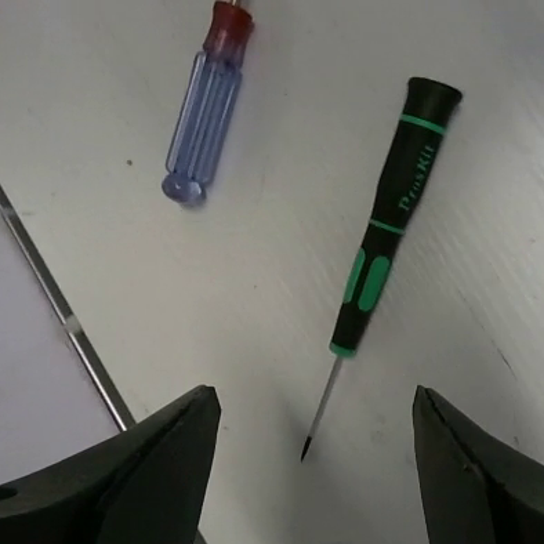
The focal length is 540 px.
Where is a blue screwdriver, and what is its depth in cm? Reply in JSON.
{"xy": [216, 79], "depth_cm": 19.8}
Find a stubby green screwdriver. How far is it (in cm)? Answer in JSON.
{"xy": [430, 102], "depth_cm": 17.1}
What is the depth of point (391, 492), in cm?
21.0
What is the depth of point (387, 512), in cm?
21.1
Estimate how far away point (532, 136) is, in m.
0.17
